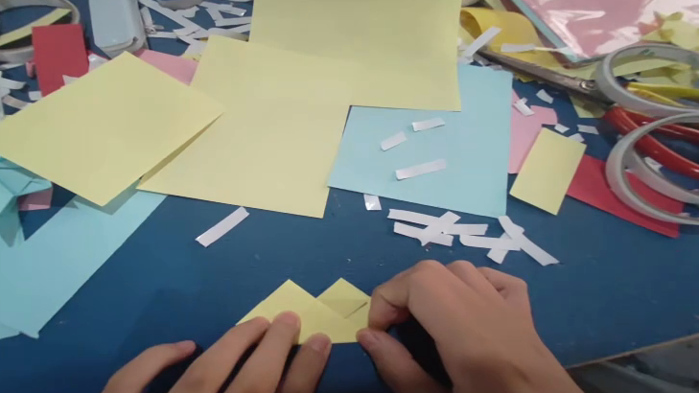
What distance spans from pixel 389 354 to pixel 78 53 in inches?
11.73

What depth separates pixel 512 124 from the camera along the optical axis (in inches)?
8.68

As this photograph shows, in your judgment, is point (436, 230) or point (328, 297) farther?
point (436, 230)

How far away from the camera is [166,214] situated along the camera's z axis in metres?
0.152

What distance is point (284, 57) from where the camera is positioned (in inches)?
8.06

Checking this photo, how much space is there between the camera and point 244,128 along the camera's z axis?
0.602 feet

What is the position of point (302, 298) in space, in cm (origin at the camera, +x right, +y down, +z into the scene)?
(-2.4, 6.8, 14.9)

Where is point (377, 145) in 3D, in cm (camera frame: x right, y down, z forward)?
(1.6, -4.3, 19.6)

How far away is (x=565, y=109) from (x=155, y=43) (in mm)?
300

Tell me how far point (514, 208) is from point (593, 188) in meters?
0.058

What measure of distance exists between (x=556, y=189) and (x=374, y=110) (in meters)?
0.129

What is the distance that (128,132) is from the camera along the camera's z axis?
156 millimetres

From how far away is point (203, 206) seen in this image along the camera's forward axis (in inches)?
6.24

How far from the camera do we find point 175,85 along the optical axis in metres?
0.177

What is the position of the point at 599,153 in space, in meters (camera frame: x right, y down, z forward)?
(0.160, -0.037, 0.224)

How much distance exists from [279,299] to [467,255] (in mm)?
106

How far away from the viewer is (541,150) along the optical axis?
215 millimetres

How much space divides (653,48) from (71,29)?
1.356ft

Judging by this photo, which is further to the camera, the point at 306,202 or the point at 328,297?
the point at 306,202

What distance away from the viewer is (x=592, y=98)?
23.3 cm

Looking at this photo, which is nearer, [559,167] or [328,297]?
[328,297]
